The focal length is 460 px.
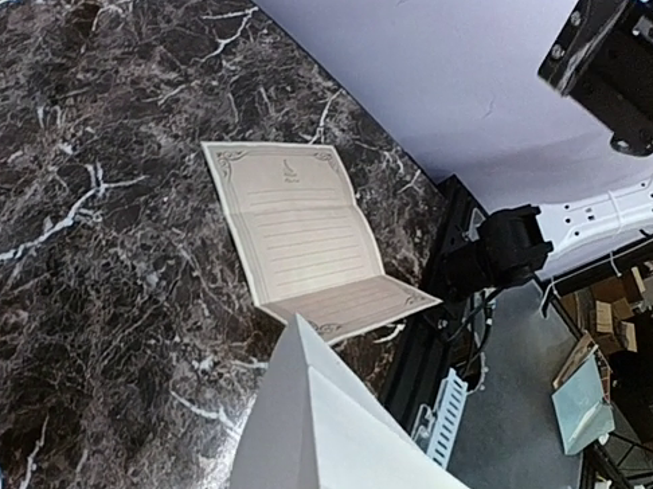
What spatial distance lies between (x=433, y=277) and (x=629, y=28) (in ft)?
1.40

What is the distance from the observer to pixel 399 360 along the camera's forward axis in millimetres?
491

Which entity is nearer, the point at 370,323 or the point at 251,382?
the point at 251,382

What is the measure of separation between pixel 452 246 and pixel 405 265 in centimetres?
11.2

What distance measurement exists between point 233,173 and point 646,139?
359 millimetres

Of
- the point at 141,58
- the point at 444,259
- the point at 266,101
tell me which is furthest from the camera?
the point at 444,259

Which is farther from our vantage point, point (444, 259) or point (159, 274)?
point (444, 259)

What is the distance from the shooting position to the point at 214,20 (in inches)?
21.05

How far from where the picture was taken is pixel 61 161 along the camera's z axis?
33.6 centimetres

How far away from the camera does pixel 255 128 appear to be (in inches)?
19.66

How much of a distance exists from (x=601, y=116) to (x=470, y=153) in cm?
51.6

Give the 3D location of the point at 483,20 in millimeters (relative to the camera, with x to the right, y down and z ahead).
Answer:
(219, -314, 570)

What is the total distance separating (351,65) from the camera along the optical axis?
2.235 ft

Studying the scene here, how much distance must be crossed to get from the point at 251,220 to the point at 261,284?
63 millimetres

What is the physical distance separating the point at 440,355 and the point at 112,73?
0.48 m

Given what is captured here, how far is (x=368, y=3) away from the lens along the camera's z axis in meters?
0.61

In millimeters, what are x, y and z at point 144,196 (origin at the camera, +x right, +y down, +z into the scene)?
(-157, -43, 377)

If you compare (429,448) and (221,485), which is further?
(429,448)

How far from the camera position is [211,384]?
0.35 metres

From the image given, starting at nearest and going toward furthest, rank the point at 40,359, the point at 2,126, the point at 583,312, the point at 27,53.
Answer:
the point at 40,359
the point at 2,126
the point at 27,53
the point at 583,312

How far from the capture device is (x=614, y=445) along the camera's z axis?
2.64 m

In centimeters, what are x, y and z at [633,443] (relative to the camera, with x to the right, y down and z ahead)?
(247.8, 154.3, 287.8)

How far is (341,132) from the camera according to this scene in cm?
59.9
